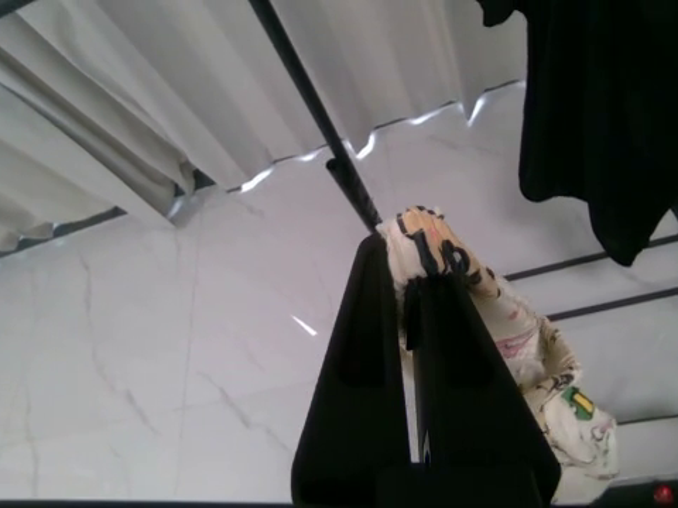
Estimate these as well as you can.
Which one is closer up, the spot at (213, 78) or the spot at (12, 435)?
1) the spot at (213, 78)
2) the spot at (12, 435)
1

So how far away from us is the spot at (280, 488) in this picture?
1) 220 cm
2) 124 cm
2

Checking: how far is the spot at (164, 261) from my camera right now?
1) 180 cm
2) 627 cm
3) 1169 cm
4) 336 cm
1

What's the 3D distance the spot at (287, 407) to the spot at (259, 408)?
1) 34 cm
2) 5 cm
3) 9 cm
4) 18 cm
3

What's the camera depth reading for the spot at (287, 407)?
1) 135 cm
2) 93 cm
1

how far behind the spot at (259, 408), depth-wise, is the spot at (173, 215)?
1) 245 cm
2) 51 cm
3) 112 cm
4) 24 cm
2

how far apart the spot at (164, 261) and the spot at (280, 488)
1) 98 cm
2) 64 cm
1

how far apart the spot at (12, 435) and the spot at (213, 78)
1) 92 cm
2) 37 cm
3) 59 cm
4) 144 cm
4

